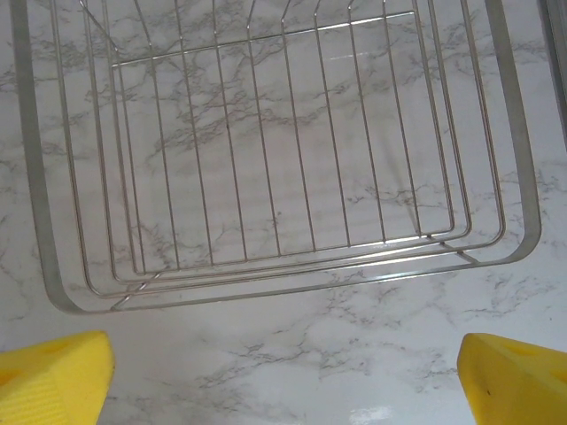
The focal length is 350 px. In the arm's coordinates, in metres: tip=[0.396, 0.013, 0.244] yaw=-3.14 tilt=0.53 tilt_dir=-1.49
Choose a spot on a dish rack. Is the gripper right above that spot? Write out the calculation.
Dish rack: pixel (254, 148)
Going straight down, the gripper lands at: (298, 278)
Error right in the image ≈ -0.042 m
Error up in the image ≈ 0.122 m
Image right, in the arm's axes = (cos(yaw), sin(yaw)) = (cos(-3.14), sin(-3.14)) = (-1.000, -0.002)
Image up, in the arm's axes = (-sin(yaw), cos(yaw)) = (0.002, -1.000)
Move = error right * image right + error up * image up = -0.042 * (-1.000, -0.002) + 0.122 * (0.002, -1.000) = (0.042, -0.122) m
Goal = tip + move = (0.396, 0.013) + (0.042, -0.122) = (0.438, -0.109) m
Length of the move = sqrt(0.042^2 + (-0.122)^2) = 0.129 m
Lined up (within 0.02 m)? 0.129 >= 0.02, so no
